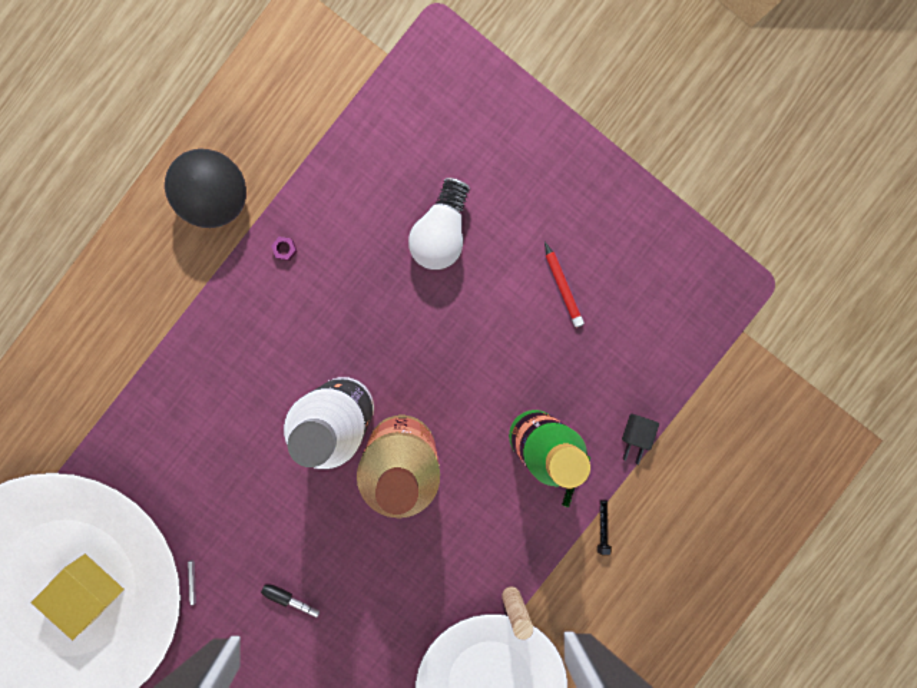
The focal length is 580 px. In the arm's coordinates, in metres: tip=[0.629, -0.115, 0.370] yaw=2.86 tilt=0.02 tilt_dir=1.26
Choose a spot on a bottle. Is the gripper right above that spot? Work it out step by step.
Bottle: pixel (399, 467)
Where the gripper would land: (412, 397)
Error right in the picture ≈ -0.008 m
Error up in the picture ≈ -0.033 m
Picture right, in the arm's axes = (cos(yaw), sin(yaw)) = (cos(2.86), sin(2.86)) = (-0.961, 0.278)
Picture up, in the arm's axes = (-sin(yaw), cos(yaw)) = (-0.278, -0.961)
Move = error right × picture right + error up × picture up = -0.008 × (-0.961, 0.278) + (-0.033) × (-0.278, -0.961) = (0.017, 0.029) m
Target = tip + move = (0.629, -0.115) + (0.017, 0.029) = (0.646, -0.086) m
Distance to move = √(0.017² + 0.029²) = 0.034 m
Lined up (within 0.02 m)? 0.034 ≥ 0.02, so no
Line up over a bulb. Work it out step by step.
Bulb: pixel (440, 228)
Where the gripper would land: (412, 397)
Error right in the picture ≈ 0.025 m
Error up in the picture ≈ 0.151 m
Picture right, in the arm's axes = (cos(yaw), sin(yaw)) = (cos(2.86), sin(2.86)) = (-0.961, 0.278)
Picture up, in the arm's axes = (-sin(yaw), cos(yaw)) = (-0.278, -0.961)
Move = error right × picture right + error up × picture up = 0.025 × (-0.961, 0.278) + 0.151 × (-0.278, -0.961) = (-0.066, -0.138) m
Target = tip + move = (0.629, -0.115) + (-0.066, -0.138) = (0.563, -0.253) m
Distance to move = √((-0.066)² + (-0.138)²) = 0.153 m
Lined up before the move (within 0.02 m)? 0.153 ≥ 0.02, so no
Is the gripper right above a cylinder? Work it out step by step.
Cylinder: pixel (517, 614)
Where the gripper would land: (412, 397)
Error right in the picture ≈ 0.092 m
Error up in the picture ≈ -0.182 m
Picture right, in the arm's axes = (cos(yaw), sin(yaw)) = (cos(2.86), sin(2.86)) = (-0.961, 0.278)
Picture up, in the arm's axes = (-sin(yaw), cos(yaw)) = (-0.278, -0.961)
Move = error right × picture right + error up × picture up = 0.092 × (-0.961, 0.278) + (-0.182) × (-0.278, -0.961) = (-0.038, 0.200) m
Target = tip + move = (0.629, -0.115) + (-0.038, 0.200) = (0.591, 0.085) m
Distance to move = √((-0.038)² + 0.200²) = 0.204 m
Lined up (within 0.02 m)? 0.204 ≥ 0.02, so no
